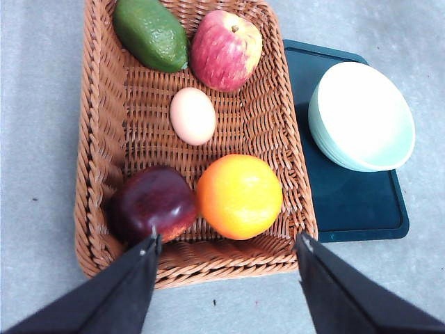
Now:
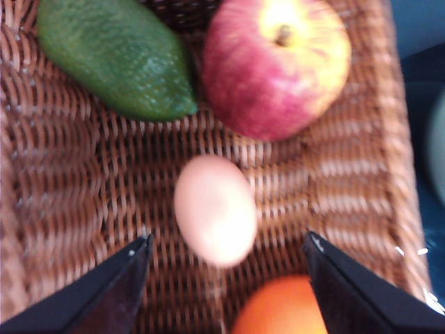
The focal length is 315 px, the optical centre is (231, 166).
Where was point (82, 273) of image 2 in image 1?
[114, 133]
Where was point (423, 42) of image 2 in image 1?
[303, 73]
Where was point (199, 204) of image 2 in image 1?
[187, 103]
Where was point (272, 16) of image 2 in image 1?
[229, 21]
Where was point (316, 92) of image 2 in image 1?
[248, 53]
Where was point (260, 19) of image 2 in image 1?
[224, 20]
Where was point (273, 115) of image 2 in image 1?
[228, 61]
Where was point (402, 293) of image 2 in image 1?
on the gripper
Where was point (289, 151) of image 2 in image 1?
[233, 107]
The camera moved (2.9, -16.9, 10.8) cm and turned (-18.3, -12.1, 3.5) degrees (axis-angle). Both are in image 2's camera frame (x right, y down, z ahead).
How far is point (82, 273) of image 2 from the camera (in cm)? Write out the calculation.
Same point in image 1: (114, 133)
Lens distortion: small
Corrected for the turn = (114, 133) rotated by (18.3, 12.1, -3.5) degrees = (174, 34)
Disparity in y = 34 - 273 = -239 px
Pixels from centre = 34 - 166 = -132 px
Depth = (focal length * move down - pixels from centre * move ahead) / disparity = (315 * (-16.9) - (-132) * 10.8) / (-239) = (-5323.5 - (-1425.6)) / (-239) = -3897.9 / (-239) = 16.3 cm
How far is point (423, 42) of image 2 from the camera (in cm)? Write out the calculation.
Same point in image 1: (303, 73)
Lens distortion: small
Corrected for the turn = (303, 73) rotated by (18.3, 12.1, -3.5) degrees = (388, -75)
Disparity in y = -75 - 42 = -117 px
Pixels from centre = -75 - 166 = -241 px
Depth = (focal length * move down - pixels from centre * move ahead) / disparity = (315 * (-16.9) - (-241) * 10.8) / (-117) = (-5323.5 - (-2602.8)) / (-117) = -2720.7 / (-117) = 23.3 cm
